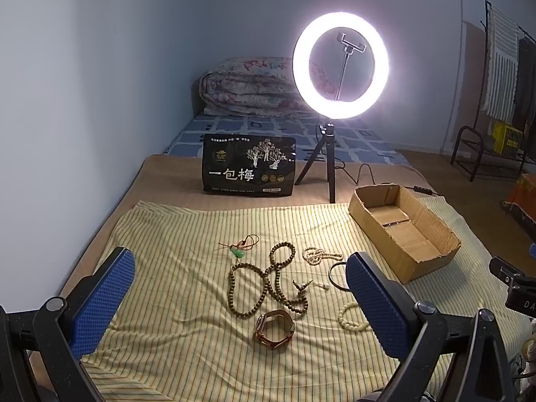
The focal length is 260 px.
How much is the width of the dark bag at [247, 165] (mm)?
Looks like 152 millimeters.
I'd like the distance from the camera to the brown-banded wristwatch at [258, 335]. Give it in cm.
Looks like 31.6 centimeters.
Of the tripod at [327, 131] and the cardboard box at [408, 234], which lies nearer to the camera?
It's the cardboard box.
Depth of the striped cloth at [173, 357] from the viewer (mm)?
Maybe 287 millimeters.
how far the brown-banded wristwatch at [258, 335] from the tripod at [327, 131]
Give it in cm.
It's about 49.4 centimeters.
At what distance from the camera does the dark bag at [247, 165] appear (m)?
Approximately 0.644 meters.
